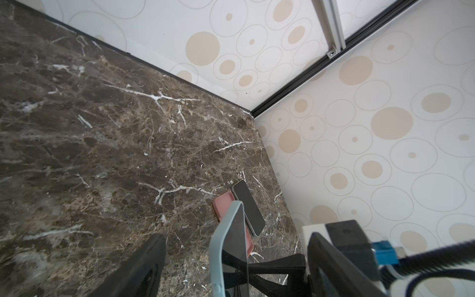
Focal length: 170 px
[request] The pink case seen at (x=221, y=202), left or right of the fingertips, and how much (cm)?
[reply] Left: 3.4 cm.
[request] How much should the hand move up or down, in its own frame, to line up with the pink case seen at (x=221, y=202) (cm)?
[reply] Down: 21.4 cm.
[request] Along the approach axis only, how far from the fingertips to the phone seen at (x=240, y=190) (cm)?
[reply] 32.4 cm.
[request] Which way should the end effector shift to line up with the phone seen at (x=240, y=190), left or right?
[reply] Right.
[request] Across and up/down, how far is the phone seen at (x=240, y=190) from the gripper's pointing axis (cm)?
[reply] Right: 1.4 cm, down: 23.7 cm.
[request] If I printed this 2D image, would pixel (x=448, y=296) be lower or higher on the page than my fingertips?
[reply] Lower.
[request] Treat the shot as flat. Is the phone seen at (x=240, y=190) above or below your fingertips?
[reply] Above.
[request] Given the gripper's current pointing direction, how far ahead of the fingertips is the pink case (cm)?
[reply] 25.2 cm.
